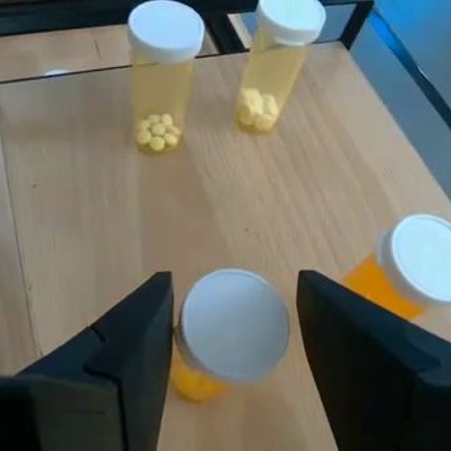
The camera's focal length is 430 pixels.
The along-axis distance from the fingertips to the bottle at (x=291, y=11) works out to 8.3 centimetres.
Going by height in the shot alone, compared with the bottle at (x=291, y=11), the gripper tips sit lower.
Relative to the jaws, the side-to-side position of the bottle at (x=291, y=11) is 2.3 centimetres to the right.
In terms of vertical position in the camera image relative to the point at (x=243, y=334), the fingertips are further up.
